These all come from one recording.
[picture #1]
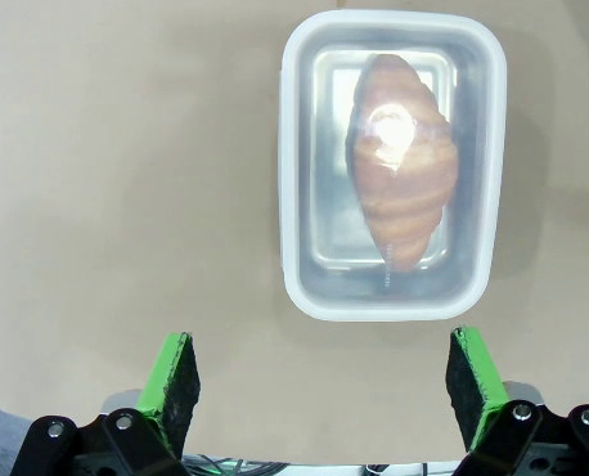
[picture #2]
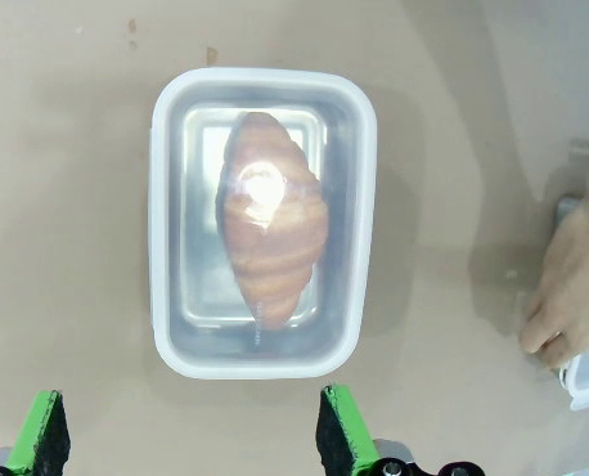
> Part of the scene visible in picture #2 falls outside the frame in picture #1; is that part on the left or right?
Right
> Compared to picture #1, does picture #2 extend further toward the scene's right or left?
Right
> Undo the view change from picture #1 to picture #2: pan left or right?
Left
